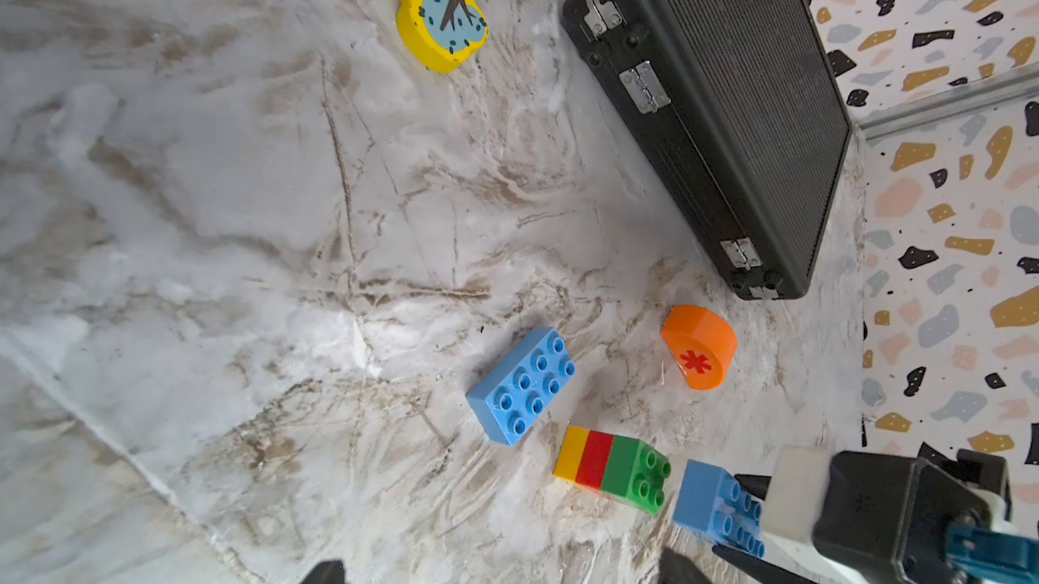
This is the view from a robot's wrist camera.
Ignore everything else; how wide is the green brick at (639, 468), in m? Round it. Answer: 0.03
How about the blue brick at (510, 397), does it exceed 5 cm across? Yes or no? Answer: No
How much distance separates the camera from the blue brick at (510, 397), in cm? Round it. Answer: 26
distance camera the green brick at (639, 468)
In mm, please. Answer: 269
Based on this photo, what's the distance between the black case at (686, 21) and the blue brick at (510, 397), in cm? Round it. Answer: 25
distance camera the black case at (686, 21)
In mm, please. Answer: 307
